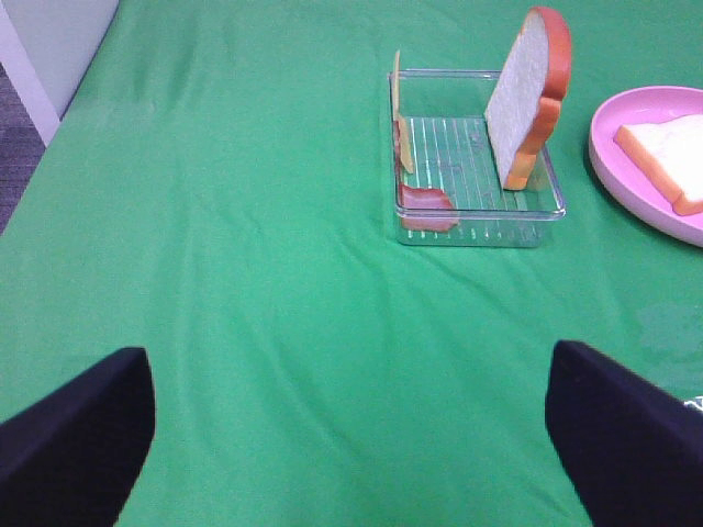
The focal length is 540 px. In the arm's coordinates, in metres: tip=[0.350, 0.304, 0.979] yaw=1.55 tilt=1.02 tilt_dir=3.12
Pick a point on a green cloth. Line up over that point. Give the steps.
Green cloth: at (349, 378)
Going straight down, the gripper lands: below the image
Offset right in the image ≈ 0.010 m
Offset up in the image ≈ 0.107 m
Image right, in the arm's axes = (cos(yaw), sin(yaw)) = (cos(1.55), sin(1.55)) = (0.021, 1.000)
Image up, in the arm's axes = (-sin(yaw), cos(yaw)) = (-1.000, 0.021)
Move = offset right · image right + offset up · image up = 0.010 · (0.021, 1.000) + 0.107 · (-1.000, 0.021) = (-0.107, 0.012) m
Goal = tip + move = (0.350, 0.304) + (-0.107, 0.012) = (0.243, 0.316) m
Length of the move = √((-0.107)² + 0.012²) = 0.108 m
Lined up to begin with (within 0.02 m)? 0.108 ≥ 0.02, so no
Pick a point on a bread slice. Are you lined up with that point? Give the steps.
Bread slice: at (523, 109)
Going straight down, the gripper lands: below the image
Offset right in the image ≈ 0.153 m
Offset up in the image ≈ 0.322 m
Image right, in the arm's axes = (cos(yaw), sin(yaw)) = (cos(1.55), sin(1.55)) = (0.021, 1.000)
Image up, in the arm's axes = (-sin(yaw), cos(yaw)) = (-1.000, 0.021)
Move = offset right · image right + offset up · image up = 0.153 · (0.021, 1.000) + 0.322 · (-1.000, 0.021) = (-0.319, 0.160) m
Goal = tip + move = (0.350, 0.304) + (-0.319, 0.160) = (0.031, 0.464) m
Length of the move = √((-0.319)² + 0.160²) = 0.357 m
Lined up (within 0.02 m)? 0.357 ≥ 0.02, so no
